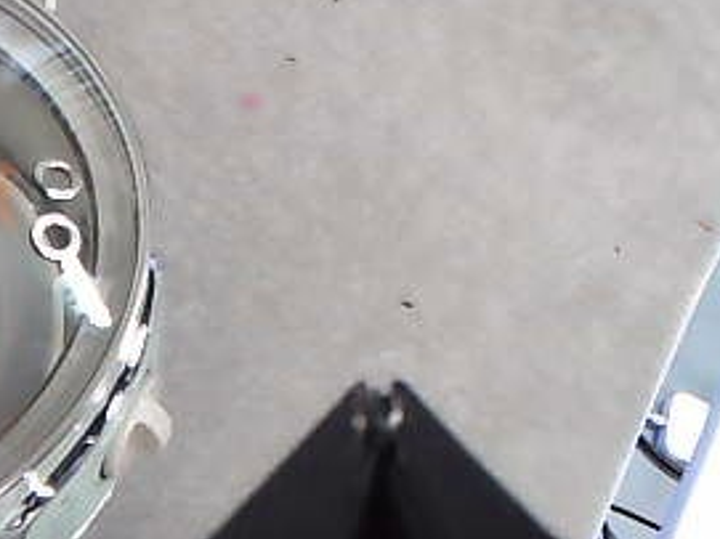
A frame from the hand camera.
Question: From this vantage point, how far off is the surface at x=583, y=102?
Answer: Looks like 67.2 cm.

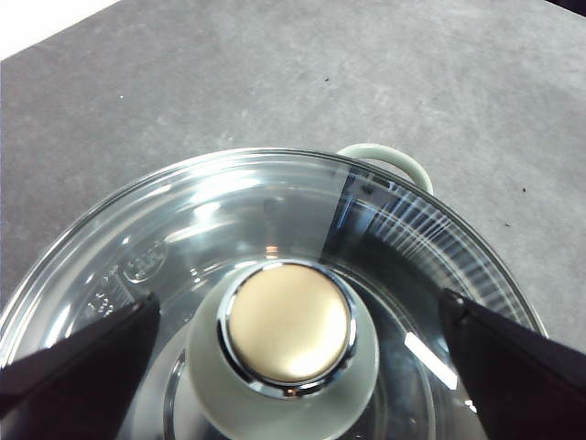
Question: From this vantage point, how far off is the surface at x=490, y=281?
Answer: Looks like 21.0 cm.

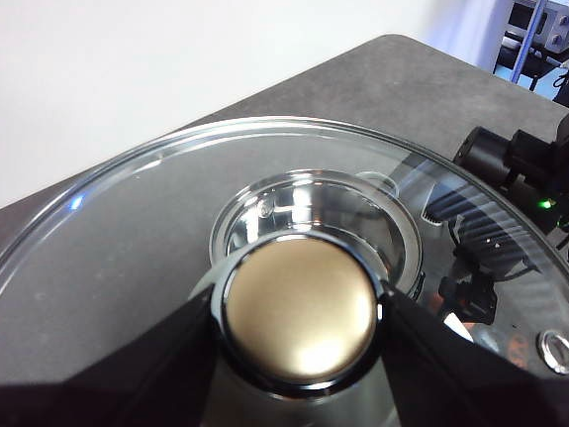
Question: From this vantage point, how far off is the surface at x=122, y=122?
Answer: Looks like 79.6 cm.

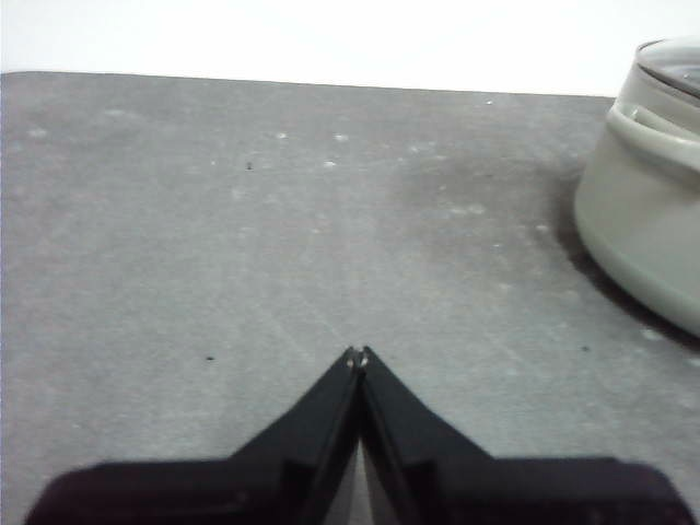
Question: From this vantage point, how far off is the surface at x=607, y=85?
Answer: Looks like 77.1 cm.

